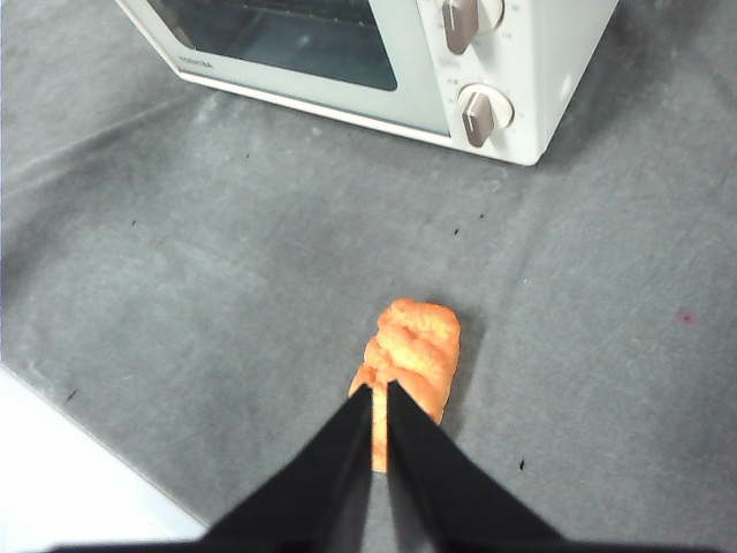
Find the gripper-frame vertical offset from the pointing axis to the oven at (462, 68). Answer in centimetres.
7.4 cm up
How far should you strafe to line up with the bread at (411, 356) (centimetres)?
2.0 cm to the right
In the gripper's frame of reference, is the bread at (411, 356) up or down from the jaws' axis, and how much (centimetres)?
9.0 cm down
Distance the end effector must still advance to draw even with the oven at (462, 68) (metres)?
Approximately 0.211 m
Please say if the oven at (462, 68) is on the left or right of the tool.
Right
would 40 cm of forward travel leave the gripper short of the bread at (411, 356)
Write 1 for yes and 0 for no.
0
